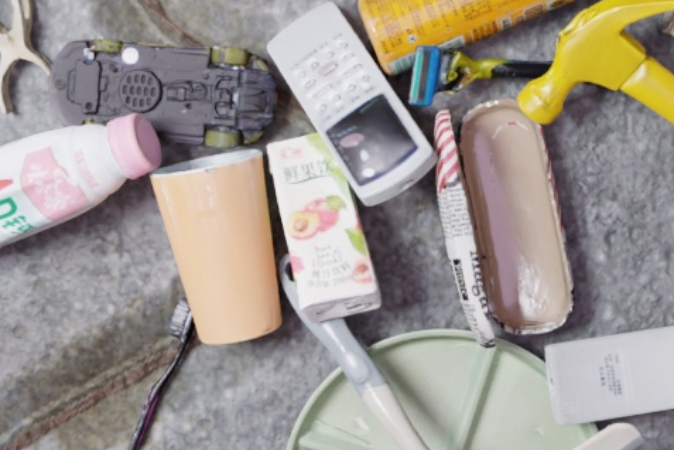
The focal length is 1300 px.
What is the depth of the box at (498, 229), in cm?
86.5
